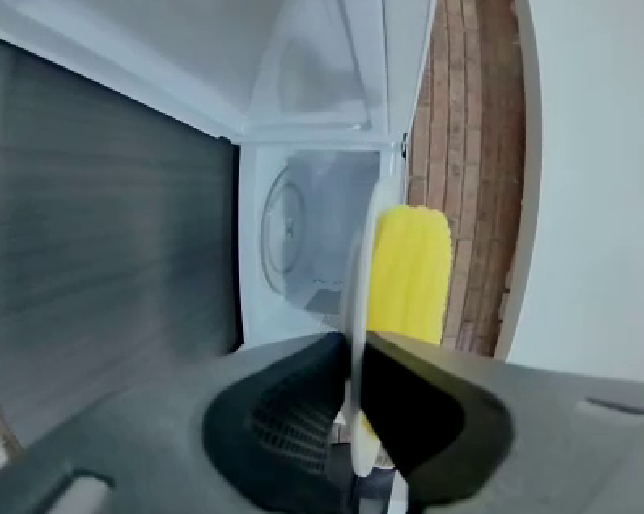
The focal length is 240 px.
<question>Depth estimate for point (162, 157), please. (Unit: cm) Digits only.</question>
<answer>23.2</answer>
<question>Quick one: point (211, 141) or point (499, 63), which is farther out from the camera?</question>
<answer>point (499, 63)</answer>
<question>From the camera, how far is point (546, 309) (cm)? Digits only.</question>
<answer>57.2</answer>
